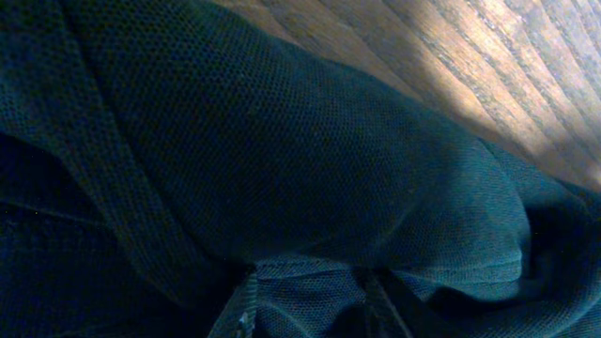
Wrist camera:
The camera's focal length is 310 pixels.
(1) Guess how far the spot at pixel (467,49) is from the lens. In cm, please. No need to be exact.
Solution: 11cm
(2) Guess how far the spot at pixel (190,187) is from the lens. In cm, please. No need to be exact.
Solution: 7cm
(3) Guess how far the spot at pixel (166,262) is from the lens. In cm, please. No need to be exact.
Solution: 8cm
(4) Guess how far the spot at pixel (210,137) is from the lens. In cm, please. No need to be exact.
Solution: 7cm
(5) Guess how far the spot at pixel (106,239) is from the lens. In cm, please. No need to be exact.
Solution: 8cm
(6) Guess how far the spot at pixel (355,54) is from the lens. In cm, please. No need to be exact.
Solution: 10cm
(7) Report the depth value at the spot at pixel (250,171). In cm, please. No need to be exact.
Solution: 8cm
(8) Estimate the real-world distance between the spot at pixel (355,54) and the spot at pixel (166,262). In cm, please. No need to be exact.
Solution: 8cm
